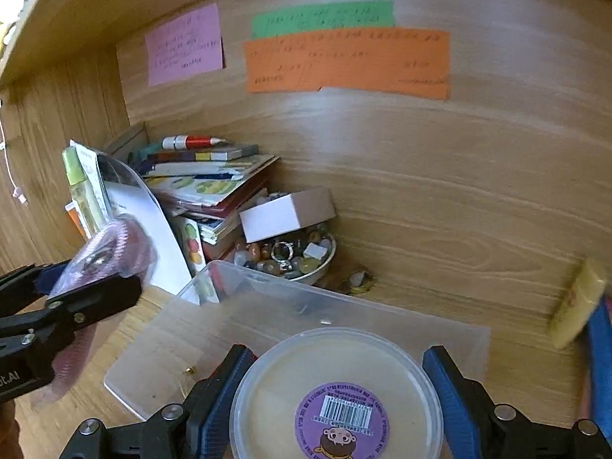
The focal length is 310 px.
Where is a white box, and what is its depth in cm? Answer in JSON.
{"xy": [292, 212], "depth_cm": 27.3}
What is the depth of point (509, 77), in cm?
18.2
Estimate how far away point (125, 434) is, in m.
0.062
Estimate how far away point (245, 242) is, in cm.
32.4
